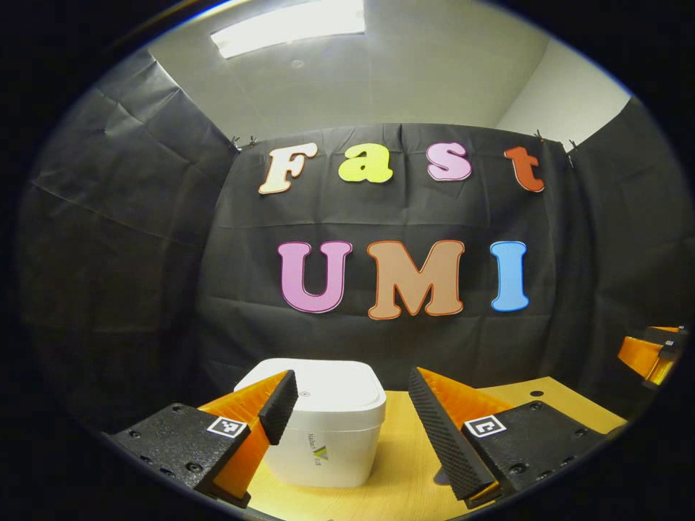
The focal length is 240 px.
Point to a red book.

no red book in view

Distance between the point at (412, 319) and the point at (284, 349) please
Use cm. Roughly is fine. Spell it out.

fifty centimetres

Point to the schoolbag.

no schoolbag in view

Estimate the camera's range to the point at (361, 327). Use cm. Roughly is fine. Spell it out.

seventy-five centimetres

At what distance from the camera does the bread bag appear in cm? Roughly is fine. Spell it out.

no bread bag in view

Looking at this photo, what's the depth of the white bin in cm? Roughly is fine. Spell it out.

twenty-two centimetres

